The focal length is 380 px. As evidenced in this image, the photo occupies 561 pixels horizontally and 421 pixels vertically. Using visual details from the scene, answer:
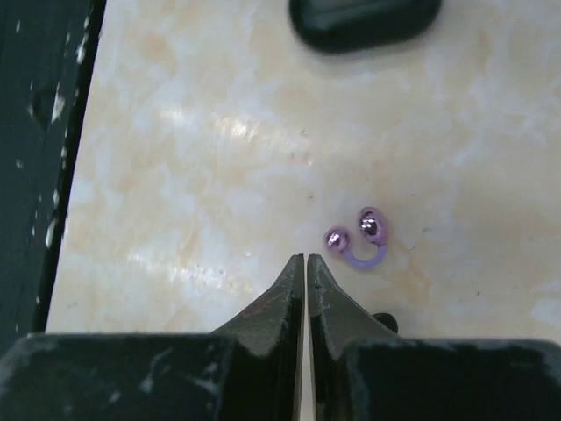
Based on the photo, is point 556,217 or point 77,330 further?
point 77,330

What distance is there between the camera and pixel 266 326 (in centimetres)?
8.3

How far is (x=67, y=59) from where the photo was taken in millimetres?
195

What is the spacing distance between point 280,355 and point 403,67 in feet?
0.509

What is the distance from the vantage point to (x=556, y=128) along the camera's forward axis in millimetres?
165

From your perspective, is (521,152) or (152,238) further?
(152,238)

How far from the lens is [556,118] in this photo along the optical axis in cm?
16.5

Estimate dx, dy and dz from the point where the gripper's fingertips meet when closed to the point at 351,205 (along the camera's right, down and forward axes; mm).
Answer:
(24, -24, 33)

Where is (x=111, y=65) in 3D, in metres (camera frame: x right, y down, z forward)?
(-0.082, -0.071, 0.193)

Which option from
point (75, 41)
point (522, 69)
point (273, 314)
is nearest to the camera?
point (273, 314)

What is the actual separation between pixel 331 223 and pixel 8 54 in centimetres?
17.8

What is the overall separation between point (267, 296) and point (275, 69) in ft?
0.392

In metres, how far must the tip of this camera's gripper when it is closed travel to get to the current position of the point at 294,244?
0.039

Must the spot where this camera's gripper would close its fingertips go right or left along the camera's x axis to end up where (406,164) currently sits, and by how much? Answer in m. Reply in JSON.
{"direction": "right", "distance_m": 0.050}

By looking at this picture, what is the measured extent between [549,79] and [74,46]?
227 mm

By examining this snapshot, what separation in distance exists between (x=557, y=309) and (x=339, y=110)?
0.473ft

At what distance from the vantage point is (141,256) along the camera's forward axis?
19.9cm

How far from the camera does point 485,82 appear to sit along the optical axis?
0.168 meters

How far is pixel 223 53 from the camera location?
185mm

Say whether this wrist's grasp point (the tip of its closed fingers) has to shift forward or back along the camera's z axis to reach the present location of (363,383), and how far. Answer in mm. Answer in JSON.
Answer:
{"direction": "back", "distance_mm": 117}

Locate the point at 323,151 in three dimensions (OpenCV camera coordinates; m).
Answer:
(0.021, -0.028, 0.182)

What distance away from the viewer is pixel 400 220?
17.9 cm

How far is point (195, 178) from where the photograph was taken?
192 millimetres

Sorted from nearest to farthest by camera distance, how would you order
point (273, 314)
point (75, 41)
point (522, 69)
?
point (273, 314) < point (522, 69) < point (75, 41)

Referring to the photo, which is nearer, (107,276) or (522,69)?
(522,69)

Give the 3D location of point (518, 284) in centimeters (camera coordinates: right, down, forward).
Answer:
(11.6, 3.6, 17.3)

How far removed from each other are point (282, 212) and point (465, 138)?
9.4 cm
